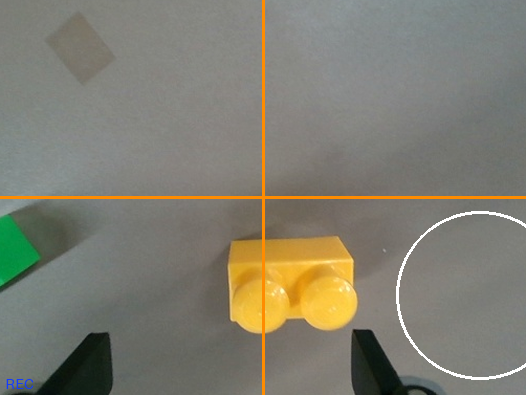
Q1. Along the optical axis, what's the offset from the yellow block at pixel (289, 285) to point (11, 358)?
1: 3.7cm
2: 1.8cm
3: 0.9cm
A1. 1

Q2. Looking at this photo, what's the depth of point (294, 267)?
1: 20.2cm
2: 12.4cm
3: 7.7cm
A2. 1

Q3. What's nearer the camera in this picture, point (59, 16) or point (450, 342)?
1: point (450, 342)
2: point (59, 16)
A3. 2

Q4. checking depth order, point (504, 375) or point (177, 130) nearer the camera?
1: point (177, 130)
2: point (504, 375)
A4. 1

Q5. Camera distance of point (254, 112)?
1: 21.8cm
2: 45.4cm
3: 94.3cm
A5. 1

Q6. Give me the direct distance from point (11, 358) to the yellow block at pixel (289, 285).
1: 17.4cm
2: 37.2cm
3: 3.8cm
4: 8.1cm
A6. 1

